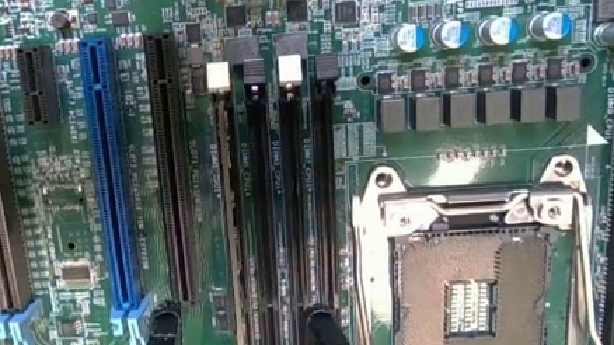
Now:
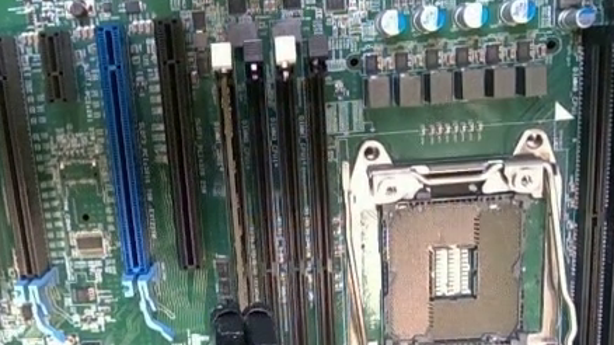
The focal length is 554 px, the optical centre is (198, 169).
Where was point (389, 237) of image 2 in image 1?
[401, 271]
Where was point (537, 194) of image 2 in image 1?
[565, 226]
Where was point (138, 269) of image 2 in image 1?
[127, 305]
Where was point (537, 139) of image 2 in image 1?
[566, 166]
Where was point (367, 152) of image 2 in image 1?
[379, 178]
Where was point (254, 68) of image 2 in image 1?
[255, 88]
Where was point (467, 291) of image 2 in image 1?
[485, 327]
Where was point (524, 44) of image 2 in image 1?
[556, 61]
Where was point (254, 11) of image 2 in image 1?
[255, 24]
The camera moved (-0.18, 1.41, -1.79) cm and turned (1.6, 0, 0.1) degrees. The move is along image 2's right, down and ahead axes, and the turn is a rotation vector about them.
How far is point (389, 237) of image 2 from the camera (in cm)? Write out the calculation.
In image 1: (401, 271)
Lens distortion: small
Corrected for the turn = (401, 271) rotated by (-1.6, 0, -0.1) degrees = (402, 287)
Disparity in y = 287 − 237 = 50 px
Pixels from centre = 287 − 169 = 118 px
Depth = (focal length × move down − pixels from centre × move ahead) / disparity = (554 × 1.41 − 118 × (-1.79)) / 50 = (781.14 − (-211.22)) / 50 = 992.36 / 50 = 19.8 cm
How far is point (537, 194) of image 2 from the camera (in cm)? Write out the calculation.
In image 1: (565, 226)
Lens distortion: small
Corrected for the turn = (565, 226) rotated by (-1.6, 0, -0.1) degrees = (566, 241)
Disparity in y = 241 − 194 = 47 px
Pixels from centre = 241 − 169 = 72 px
Depth = (focal length × move down − pixels from centre × move ahead) / disparity = (554 × 1.41 − 72 × (-1.79)) / 47 = (781.14 − (-128.88)) / 47 = 910.02 / 47 = 19.4 cm
